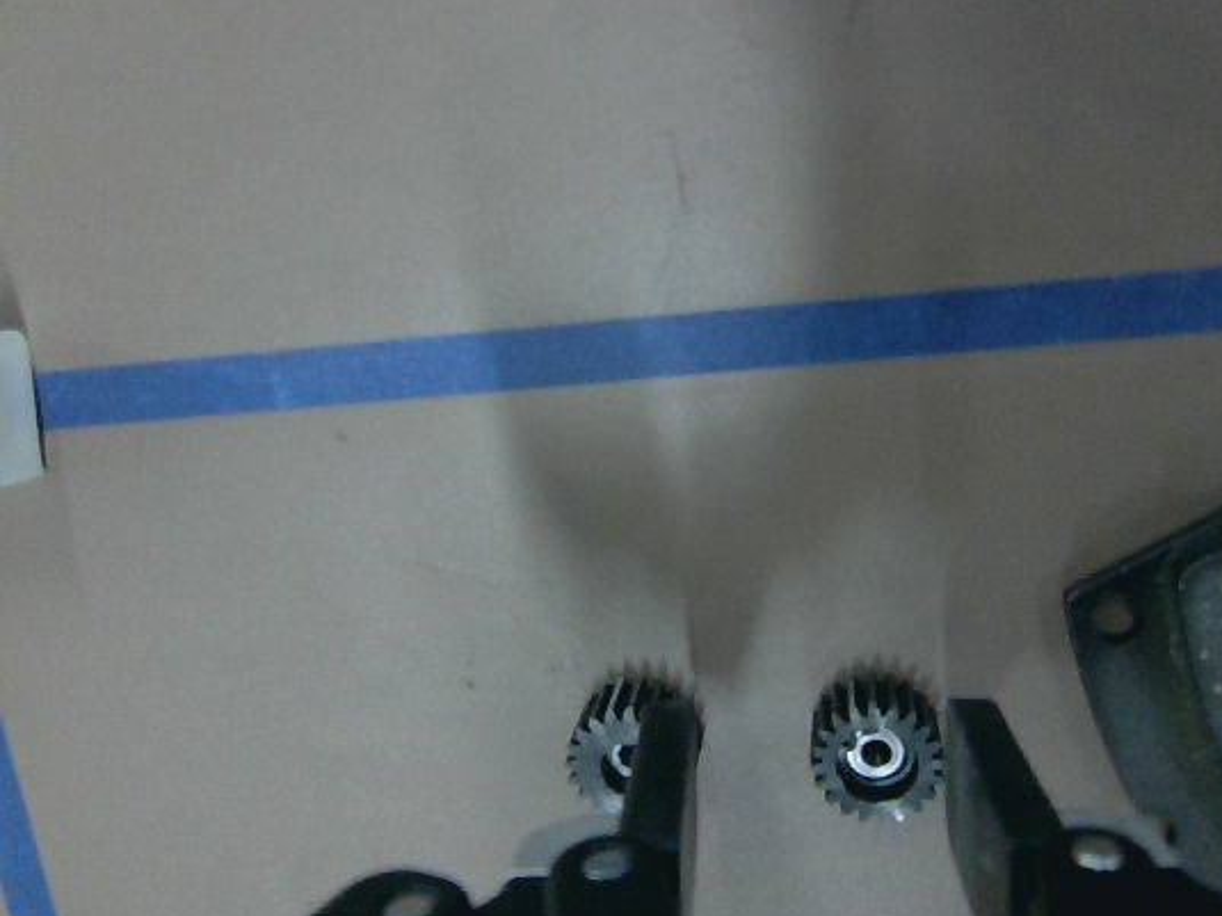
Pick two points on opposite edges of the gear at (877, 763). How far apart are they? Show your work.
True size ≈ 2.5 cm
Endpoints: (877, 672), (877, 816)
Apparent size = 816 − 672 = 144 px
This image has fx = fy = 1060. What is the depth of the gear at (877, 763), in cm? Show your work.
Distance = focal length × true size / apparent size = 1060 × 2.5 / 144 = 18.4 cm
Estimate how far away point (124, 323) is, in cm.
17.4
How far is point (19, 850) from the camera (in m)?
0.197
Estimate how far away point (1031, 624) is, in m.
0.174
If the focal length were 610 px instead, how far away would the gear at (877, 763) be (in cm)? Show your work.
Distance = focal length × true size / apparent size = 610 × 2.5 / 144 = 10.6 cm
